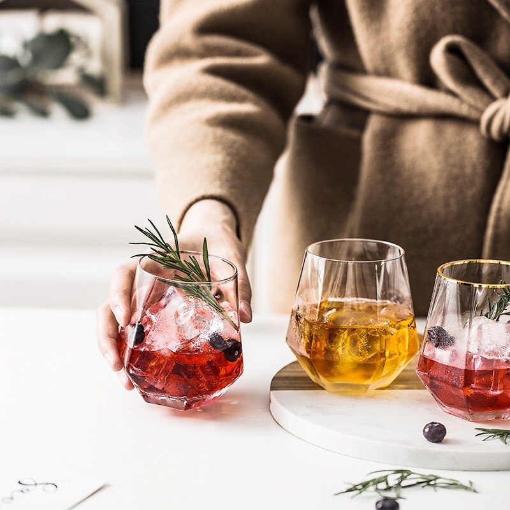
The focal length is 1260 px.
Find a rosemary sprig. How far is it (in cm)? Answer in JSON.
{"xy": [403, 482], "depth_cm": 78.3}
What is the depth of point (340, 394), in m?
0.872
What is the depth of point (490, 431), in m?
0.812
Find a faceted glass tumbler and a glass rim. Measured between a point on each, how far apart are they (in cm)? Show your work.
Faceted glass tumbler: at (182, 334), depth ≈ 82.2 cm
Glass rim: at (191, 283), depth ≈ 81.3 cm
Gap in the image plane ≈ 3.4 cm
Depth gap = 82.2 - 81.3 = 0.9 cm
Total distance = √(gap in the image plane² + depth gap²) = √(3.4² + 0.9²) = 3.5 cm
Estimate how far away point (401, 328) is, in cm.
86.0
